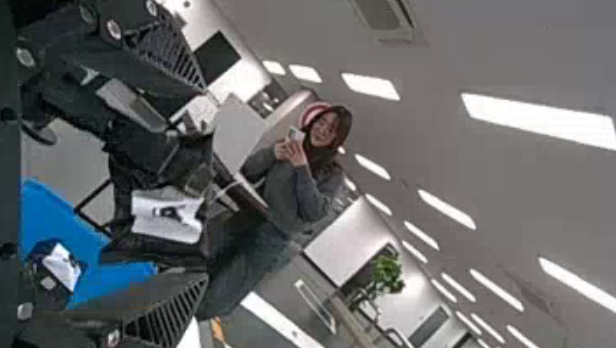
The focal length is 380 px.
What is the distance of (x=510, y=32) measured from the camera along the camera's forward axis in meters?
2.222

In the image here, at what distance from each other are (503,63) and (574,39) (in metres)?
0.564

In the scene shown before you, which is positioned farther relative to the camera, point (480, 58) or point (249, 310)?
point (249, 310)

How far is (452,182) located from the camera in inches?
174.40

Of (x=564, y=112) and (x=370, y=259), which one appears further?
(x=370, y=259)

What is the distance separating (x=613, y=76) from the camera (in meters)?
1.850

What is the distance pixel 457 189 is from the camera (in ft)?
14.643

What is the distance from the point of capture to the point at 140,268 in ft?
2.031

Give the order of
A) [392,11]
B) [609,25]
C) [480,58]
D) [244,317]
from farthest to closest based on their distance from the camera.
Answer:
[244,317] → [392,11] → [480,58] → [609,25]

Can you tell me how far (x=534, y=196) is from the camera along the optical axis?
322.9 centimetres

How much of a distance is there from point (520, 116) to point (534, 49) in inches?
23.74

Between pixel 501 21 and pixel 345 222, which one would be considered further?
pixel 345 222

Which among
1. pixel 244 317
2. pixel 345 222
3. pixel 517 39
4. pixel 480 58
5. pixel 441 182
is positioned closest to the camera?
pixel 517 39

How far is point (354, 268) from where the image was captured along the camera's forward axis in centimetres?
816.8

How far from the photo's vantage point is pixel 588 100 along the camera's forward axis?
2080 millimetres

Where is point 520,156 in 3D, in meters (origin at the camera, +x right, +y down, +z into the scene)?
(1.762, -0.145, 3.011)

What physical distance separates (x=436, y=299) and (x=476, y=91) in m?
6.416

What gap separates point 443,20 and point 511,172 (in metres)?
1.515

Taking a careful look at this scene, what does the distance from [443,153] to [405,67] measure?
3.689 ft

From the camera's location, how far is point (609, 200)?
2.489 meters

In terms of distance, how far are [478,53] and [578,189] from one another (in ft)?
4.226

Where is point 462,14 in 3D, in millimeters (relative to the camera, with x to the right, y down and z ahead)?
(1027, -1056, 2453)

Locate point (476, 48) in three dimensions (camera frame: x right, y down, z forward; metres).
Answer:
(1.171, -0.874, 2.555)
